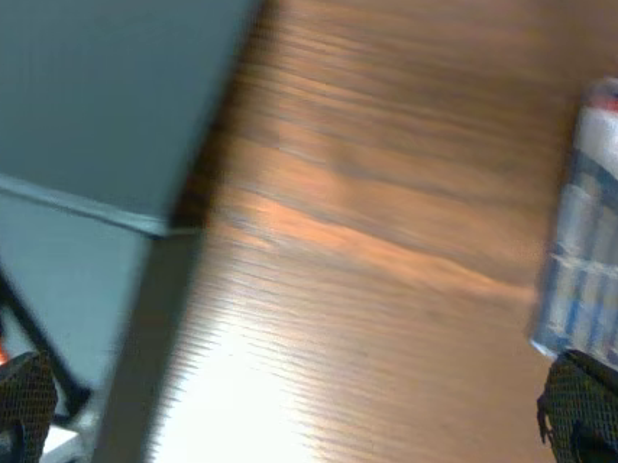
(1) Pick the nearer of the spot at (132, 54) and the spot at (251, 47).
1: the spot at (251, 47)
2: the spot at (132, 54)
Solution: 2
(2) What's the spatial distance between the spot at (132, 54) and the spot at (251, 47)?
1: 9.9 cm
2: 6.6 cm
3: 14.9 cm
Solution: 2
(3) How do the spot at (26, 64) and the spot at (449, 64) compare, which is closer to the camera?
1: the spot at (449, 64)
2: the spot at (26, 64)
Solution: 2
